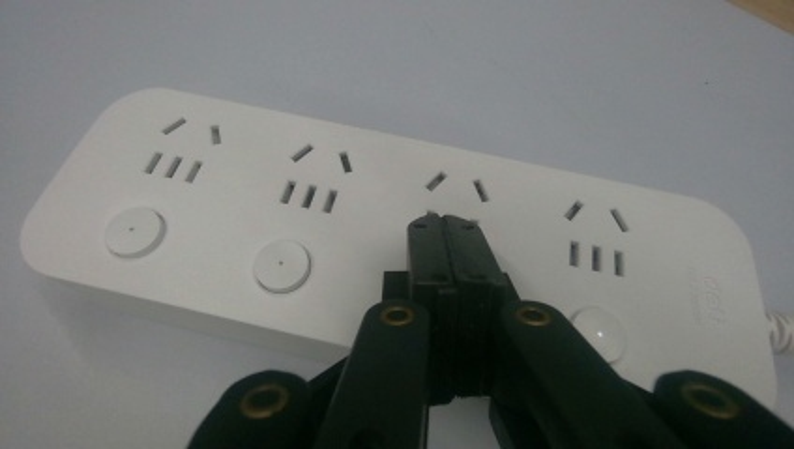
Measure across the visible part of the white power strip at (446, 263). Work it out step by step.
True size ~ 20.1 cm
Edge pixels: (51, 183), (767, 329)
Size in the image = sqrt((767 - 51)**2 + (329 - 183)**2) = 731 px
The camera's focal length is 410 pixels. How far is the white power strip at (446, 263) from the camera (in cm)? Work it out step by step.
Distance = focal length * true size / size in the image = 410 * 20.1 / 731 = 11.3 cm
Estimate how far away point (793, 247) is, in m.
0.154
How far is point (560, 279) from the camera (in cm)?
11.0
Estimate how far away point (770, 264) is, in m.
0.150
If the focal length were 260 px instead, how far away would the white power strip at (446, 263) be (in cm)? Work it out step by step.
Distance = focal length * true size / size in the image = 260 * 20.1 / 731 = 7.1 cm
